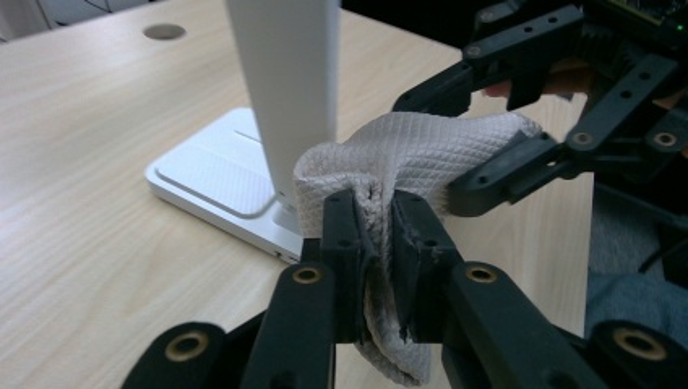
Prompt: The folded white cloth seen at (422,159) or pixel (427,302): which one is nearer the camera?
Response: pixel (427,302)

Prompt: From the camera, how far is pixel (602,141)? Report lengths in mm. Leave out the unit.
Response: 122

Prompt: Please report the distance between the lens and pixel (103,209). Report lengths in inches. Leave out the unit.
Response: 9.7

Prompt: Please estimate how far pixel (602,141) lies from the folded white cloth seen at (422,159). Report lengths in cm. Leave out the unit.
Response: 6.9

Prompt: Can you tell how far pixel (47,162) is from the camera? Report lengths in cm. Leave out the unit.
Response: 27.0

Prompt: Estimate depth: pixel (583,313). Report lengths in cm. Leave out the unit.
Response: 23.7

